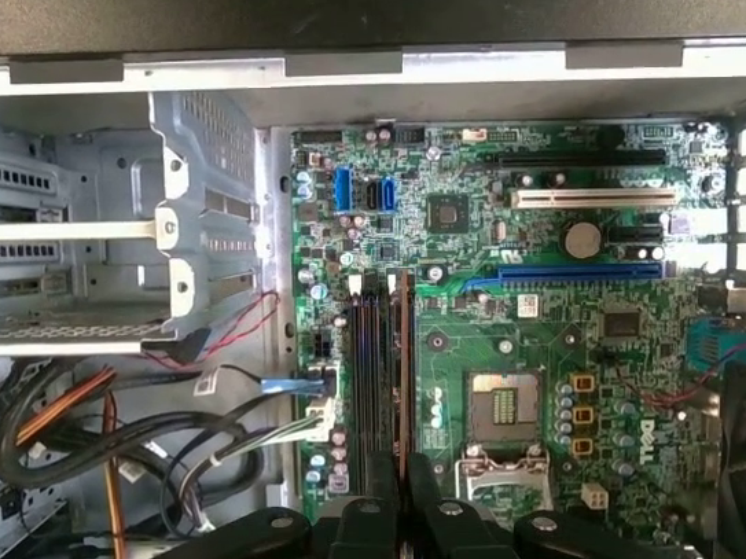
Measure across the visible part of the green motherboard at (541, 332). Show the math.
Physical size ≈ 22.3 cm
Edge pixels: (298, 332), (686, 332)
Size in the image = 686 - 298 = 388 px
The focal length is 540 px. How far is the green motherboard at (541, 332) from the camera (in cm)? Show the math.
Depth = focal length · physical size / size in the image = 540 · 22.3 / 388 = 31.0 cm
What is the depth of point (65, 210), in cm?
31.2
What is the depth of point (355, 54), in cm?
14.7
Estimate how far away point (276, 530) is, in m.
0.103
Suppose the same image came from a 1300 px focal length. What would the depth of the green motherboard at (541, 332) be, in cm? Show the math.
Depth = focal length · physical size / size in the image = 1300 · 22.3 / 388 = 74.7 cm
